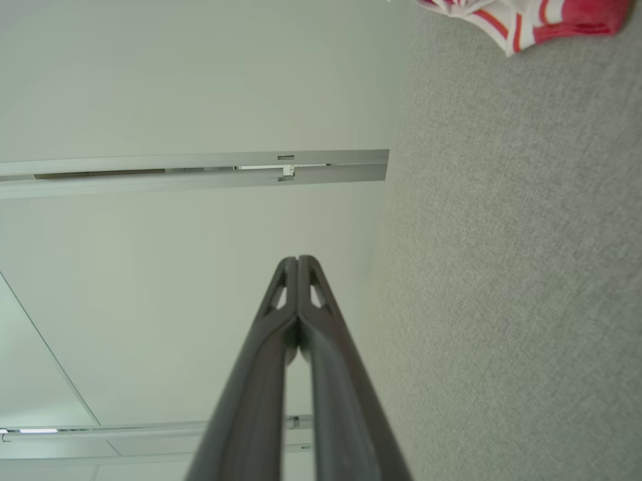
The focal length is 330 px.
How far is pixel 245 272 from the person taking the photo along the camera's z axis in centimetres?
88.2

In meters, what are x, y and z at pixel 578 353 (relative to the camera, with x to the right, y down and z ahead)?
(0.117, 0.052, 0.158)

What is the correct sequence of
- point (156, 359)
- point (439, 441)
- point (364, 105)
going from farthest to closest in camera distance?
1. point (156, 359)
2. point (364, 105)
3. point (439, 441)

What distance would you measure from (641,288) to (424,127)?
20.7cm

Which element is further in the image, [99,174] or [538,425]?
[99,174]

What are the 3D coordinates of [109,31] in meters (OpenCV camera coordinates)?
(-0.380, -0.378, 0.545)

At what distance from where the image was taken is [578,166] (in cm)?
15.4

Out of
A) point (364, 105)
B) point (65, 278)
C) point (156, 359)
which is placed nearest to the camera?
point (364, 105)

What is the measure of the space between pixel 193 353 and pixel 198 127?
727 mm

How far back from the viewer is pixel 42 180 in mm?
677

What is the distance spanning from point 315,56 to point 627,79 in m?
0.577

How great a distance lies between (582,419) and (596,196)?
0.334 feet

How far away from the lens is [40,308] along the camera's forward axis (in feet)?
2.854

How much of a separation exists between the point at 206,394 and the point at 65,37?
112.6 cm

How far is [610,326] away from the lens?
0.144 m

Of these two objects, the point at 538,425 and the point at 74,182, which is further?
the point at 74,182

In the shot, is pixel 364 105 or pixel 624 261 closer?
pixel 624 261

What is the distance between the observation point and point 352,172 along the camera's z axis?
76.2cm

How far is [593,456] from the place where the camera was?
15.3 cm

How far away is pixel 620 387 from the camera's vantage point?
14.1 centimetres

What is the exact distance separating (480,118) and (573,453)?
18.9cm

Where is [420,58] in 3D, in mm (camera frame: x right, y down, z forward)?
(91, -167, 308)

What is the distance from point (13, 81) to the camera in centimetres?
56.0
